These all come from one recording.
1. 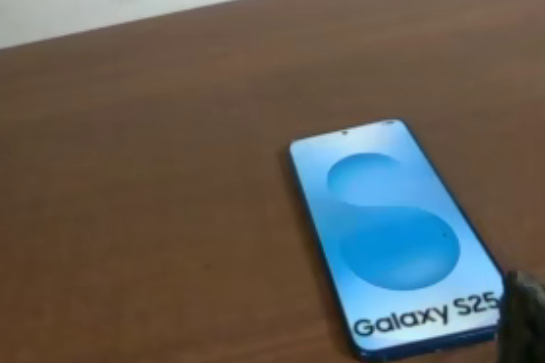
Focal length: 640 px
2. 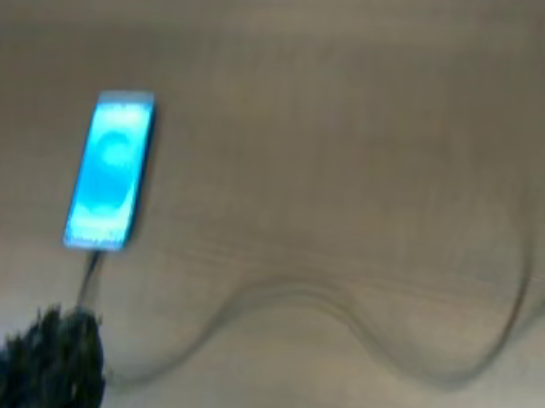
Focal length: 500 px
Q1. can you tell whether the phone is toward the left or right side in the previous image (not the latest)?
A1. Right

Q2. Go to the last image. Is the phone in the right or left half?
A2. Left

